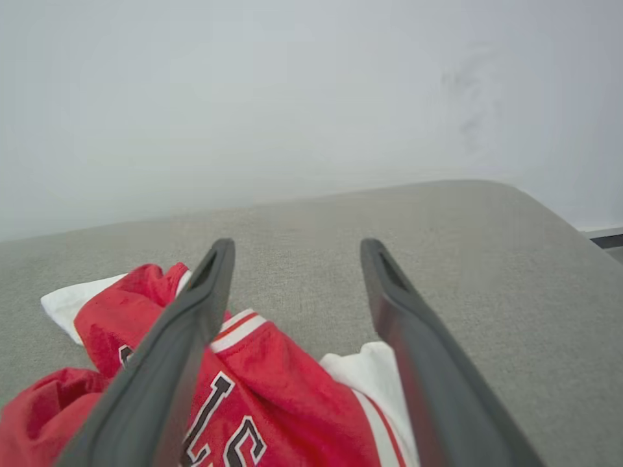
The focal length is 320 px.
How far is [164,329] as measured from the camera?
71 millimetres

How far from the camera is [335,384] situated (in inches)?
7.68

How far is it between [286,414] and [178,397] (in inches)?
5.92

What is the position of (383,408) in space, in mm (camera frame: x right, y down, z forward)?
(43, 105, 191)

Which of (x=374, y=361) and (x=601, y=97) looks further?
(x=601, y=97)

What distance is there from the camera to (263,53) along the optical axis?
1.759ft

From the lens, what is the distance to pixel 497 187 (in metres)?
0.48

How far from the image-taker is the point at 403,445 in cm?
18.1

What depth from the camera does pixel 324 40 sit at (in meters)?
0.53

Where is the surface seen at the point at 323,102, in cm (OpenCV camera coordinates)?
(2.2, -24.5, 58.8)

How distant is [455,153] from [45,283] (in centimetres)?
72.7

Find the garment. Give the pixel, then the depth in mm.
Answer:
[268,390], 193 mm

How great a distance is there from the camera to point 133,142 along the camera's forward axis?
599 mm

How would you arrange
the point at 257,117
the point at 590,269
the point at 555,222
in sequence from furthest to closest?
the point at 257,117 > the point at 555,222 > the point at 590,269

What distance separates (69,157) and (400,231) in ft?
2.14

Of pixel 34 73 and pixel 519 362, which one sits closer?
pixel 519 362

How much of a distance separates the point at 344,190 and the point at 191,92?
0.36 meters

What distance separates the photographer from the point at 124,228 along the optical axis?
0.47 m
